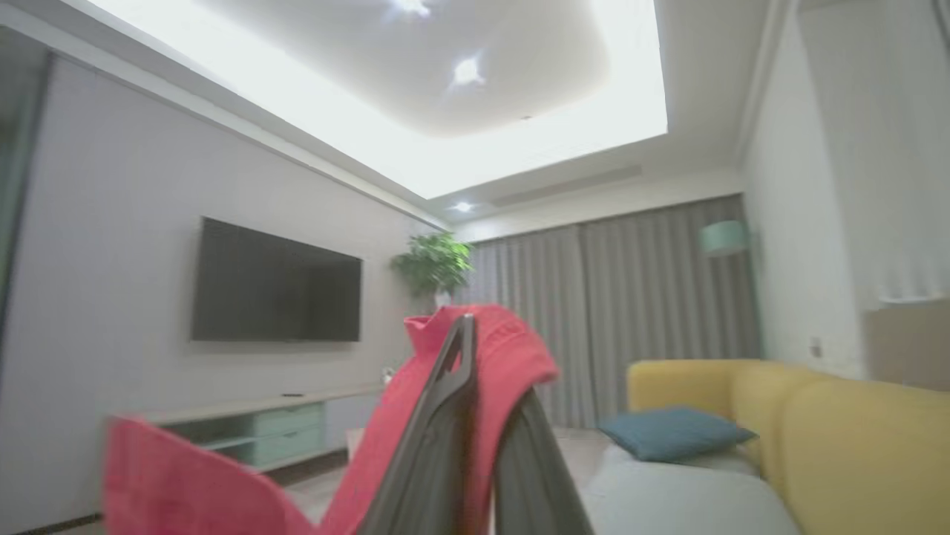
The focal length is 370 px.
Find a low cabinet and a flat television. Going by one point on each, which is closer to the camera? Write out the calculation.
Low cabinet: at (260, 426), depth ≈ 204.4 cm
Flat television: at (277, 281), depth ≈ 246.3 cm
Comparison: 204.4 < 246.3
Closer: low cabinet
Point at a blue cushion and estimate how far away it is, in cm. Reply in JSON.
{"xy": [672, 435], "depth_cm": 142.4}
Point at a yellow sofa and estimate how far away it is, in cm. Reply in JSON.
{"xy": [854, 446], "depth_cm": 65.9}
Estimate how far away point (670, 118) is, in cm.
263.2
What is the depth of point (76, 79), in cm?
172.4
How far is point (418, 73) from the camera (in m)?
2.219
